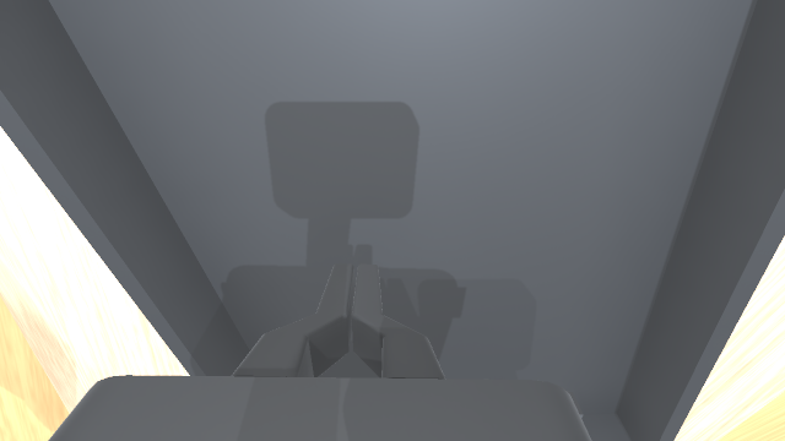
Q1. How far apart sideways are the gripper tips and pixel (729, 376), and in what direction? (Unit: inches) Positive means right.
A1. 8.2

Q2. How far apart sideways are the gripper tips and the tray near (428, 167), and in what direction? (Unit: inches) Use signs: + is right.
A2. 1.0

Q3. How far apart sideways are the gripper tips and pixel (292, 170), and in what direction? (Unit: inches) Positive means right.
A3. -1.0

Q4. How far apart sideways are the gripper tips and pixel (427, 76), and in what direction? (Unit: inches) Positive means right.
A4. 0.9

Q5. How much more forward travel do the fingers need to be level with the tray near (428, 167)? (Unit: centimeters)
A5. 3.3

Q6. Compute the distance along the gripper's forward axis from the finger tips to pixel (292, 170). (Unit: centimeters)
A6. 3.4

